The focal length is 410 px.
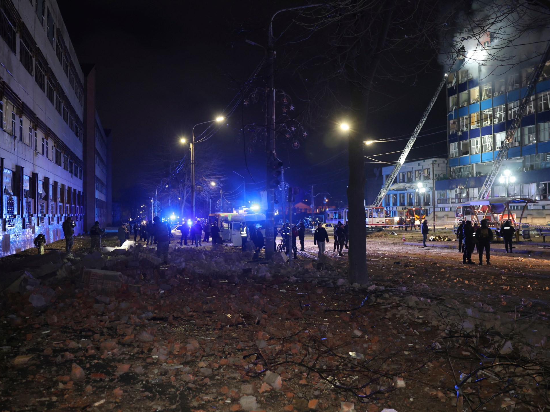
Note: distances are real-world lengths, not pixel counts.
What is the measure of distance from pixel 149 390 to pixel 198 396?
575 millimetres

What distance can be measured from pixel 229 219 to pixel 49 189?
20806mm

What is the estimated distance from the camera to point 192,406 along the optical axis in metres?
4.12

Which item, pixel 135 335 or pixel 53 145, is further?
pixel 53 145

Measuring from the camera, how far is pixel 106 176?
252 ft

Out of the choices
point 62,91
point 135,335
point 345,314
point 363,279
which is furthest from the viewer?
point 62,91

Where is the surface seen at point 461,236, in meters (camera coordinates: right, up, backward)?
(8.03, -1.34, -18.28)

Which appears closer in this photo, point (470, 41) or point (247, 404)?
point (247, 404)

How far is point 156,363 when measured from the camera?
518cm

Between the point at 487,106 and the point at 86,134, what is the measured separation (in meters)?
53.7

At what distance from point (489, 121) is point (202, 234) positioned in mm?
46752

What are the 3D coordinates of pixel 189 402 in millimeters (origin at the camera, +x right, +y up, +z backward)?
(-891, -2040, -4208)

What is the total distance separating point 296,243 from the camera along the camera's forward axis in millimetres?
29455

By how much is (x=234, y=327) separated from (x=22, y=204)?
59.9 ft

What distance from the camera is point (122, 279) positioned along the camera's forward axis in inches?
358

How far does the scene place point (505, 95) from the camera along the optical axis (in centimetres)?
5734

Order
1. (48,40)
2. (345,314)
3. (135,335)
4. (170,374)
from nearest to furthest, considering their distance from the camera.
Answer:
1. (170,374)
2. (135,335)
3. (345,314)
4. (48,40)

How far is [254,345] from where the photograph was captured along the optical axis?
5793mm

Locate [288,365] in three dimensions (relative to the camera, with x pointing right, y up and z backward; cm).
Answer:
(17, -201, -517)

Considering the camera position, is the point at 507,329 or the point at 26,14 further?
the point at 26,14

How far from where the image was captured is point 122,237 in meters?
23.4

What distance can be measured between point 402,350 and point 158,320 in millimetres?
3996

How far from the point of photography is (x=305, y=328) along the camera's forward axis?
6.61 m
